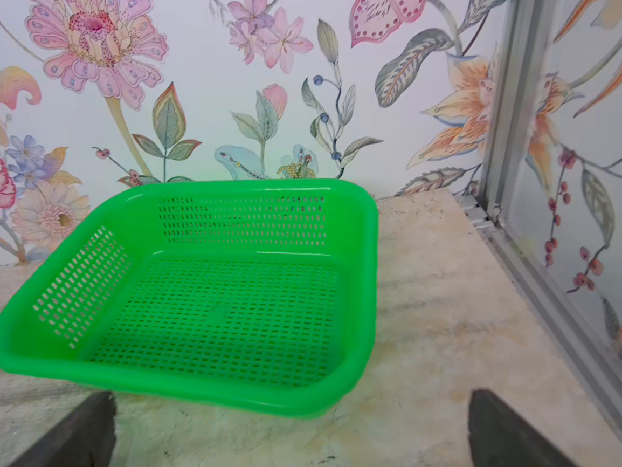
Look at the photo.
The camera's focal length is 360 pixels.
Estimate the distance from the fingertips to the green basket at (x=203, y=295).
16.4 in, roughly.
